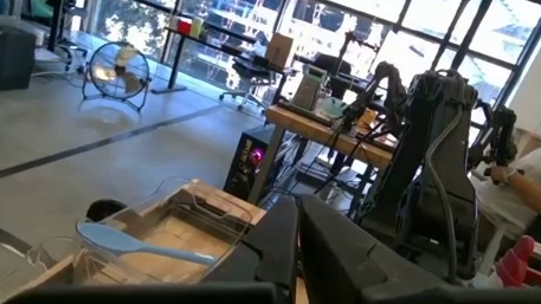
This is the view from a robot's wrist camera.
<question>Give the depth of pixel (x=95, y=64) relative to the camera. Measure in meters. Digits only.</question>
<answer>3.539</answer>
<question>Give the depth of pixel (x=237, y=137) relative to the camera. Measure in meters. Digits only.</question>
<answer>3.970</answer>
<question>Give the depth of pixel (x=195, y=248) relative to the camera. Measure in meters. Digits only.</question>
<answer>0.686</answer>
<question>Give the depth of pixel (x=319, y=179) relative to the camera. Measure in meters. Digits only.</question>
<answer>3.052</answer>
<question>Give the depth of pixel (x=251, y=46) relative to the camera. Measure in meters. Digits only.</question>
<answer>4.384</answer>
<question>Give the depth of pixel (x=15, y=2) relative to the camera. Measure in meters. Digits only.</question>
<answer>3.263</answer>
